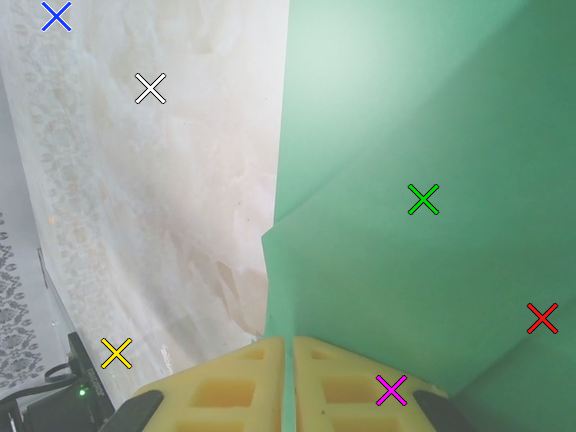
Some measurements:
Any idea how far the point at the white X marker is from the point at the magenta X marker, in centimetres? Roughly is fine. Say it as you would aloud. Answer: twelve centimetres
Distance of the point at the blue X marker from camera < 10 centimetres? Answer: no
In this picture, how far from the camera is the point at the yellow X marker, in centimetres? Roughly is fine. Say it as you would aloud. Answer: twenty-nine centimetres
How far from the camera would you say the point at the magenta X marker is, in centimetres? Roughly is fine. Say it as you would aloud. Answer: six centimetres
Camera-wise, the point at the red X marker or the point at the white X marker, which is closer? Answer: the point at the red X marker
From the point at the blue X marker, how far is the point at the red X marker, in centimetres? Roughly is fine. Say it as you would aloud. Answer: twenty-six centimetres
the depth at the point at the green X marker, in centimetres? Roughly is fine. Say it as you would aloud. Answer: six centimetres
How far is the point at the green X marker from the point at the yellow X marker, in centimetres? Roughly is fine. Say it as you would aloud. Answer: thirty centimetres
